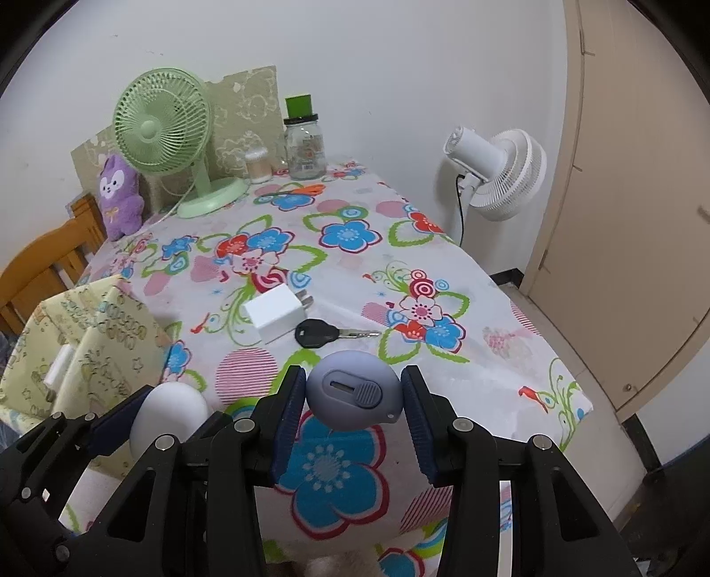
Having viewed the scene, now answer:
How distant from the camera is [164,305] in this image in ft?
0.926

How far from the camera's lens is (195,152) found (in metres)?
0.372

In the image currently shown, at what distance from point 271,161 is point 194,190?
0.202 m

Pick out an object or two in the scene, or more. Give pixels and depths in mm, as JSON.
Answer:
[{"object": "blue-grey rounded case", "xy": [353, 391], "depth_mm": 112}]

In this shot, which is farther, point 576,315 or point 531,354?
point 576,315

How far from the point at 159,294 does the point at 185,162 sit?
0.865 feet

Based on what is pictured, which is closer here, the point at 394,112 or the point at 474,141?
the point at 474,141

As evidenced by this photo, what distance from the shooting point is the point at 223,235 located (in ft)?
1.274

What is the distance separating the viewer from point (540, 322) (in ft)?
3.636

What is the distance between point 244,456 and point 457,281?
0.264 metres

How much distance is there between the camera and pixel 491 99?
1.956 ft

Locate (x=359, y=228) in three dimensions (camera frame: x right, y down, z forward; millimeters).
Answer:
(9, -103, 363)

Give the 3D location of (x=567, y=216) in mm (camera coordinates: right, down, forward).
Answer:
(886, -363, 826)

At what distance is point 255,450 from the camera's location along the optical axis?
6.9 centimetres

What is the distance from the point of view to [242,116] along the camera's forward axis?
497 mm

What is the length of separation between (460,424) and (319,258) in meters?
0.270

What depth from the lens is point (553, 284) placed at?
1.022 meters

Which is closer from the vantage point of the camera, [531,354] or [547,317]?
[531,354]
